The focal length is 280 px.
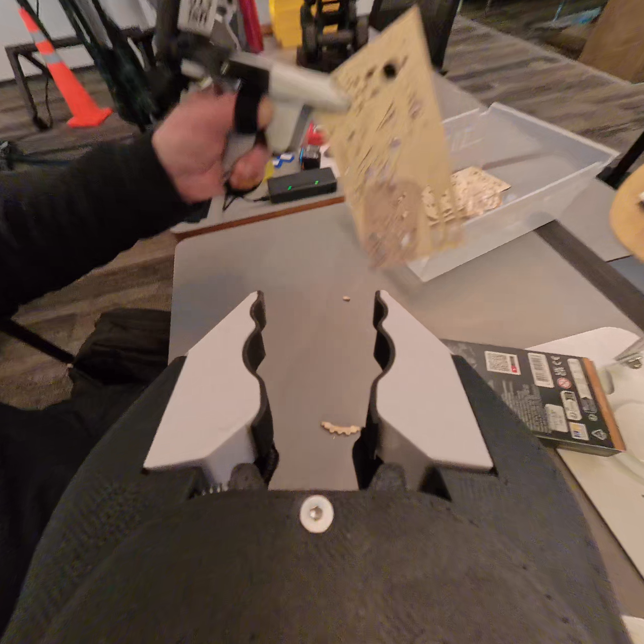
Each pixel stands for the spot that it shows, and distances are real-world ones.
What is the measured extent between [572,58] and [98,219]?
12.949 ft

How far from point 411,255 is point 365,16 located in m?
0.891

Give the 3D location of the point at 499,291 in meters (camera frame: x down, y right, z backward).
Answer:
(-0.042, 0.244, -0.387)

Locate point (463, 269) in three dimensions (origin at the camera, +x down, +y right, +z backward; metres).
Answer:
(-0.077, 0.208, -0.414)

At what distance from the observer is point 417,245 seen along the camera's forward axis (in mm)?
254

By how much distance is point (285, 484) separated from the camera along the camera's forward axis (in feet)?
0.916

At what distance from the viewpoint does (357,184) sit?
251 mm

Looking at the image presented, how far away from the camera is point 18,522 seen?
0.221 m

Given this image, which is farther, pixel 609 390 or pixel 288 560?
pixel 609 390

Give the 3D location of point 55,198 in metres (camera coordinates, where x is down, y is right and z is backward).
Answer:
(-0.125, -0.270, -0.283)

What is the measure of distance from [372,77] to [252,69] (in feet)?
0.307

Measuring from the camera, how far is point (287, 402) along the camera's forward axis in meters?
0.325

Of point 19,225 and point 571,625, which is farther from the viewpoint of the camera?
point 19,225

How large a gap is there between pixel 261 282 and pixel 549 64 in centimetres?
359.2

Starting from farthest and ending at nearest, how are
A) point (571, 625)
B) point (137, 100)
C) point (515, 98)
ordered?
point (515, 98) → point (137, 100) → point (571, 625)

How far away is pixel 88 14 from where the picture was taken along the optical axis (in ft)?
3.473

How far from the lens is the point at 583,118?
6.278 feet

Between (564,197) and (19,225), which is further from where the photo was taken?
(564,197)

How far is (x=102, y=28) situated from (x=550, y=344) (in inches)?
69.12

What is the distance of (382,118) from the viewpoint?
222mm

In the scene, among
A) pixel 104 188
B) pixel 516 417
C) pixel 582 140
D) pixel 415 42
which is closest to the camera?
pixel 516 417

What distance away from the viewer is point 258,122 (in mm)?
244

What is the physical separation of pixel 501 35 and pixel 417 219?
4.376m
